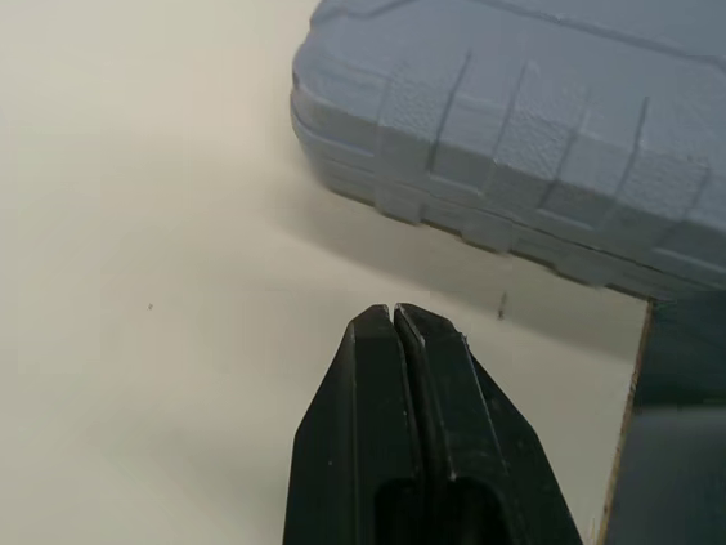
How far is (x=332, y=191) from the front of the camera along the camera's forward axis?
0.143m

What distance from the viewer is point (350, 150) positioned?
0.118m

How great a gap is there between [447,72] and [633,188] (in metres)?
0.043

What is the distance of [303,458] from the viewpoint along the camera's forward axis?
0.061 meters

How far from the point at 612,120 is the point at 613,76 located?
11 mm

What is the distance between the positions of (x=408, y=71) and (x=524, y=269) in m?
0.061

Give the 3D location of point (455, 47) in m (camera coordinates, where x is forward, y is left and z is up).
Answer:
(0.108, -0.019, 0.047)

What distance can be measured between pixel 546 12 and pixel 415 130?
1.66 inches

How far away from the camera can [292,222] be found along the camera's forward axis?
141mm

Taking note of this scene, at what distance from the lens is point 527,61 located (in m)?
0.107

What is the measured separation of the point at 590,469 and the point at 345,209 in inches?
3.49

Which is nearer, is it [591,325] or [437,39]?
[437,39]

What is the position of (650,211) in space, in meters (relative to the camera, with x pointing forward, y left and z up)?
(0.100, -0.056, 0.012)

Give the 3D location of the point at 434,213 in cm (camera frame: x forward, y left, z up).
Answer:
(13.1, -1.8, 1.5)

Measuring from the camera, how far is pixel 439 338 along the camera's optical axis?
75 mm

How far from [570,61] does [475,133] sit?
0.027m

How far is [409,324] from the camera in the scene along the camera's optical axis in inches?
3.13

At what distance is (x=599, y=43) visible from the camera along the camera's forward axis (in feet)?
0.358

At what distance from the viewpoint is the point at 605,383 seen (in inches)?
4.96

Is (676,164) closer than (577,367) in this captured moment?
Yes
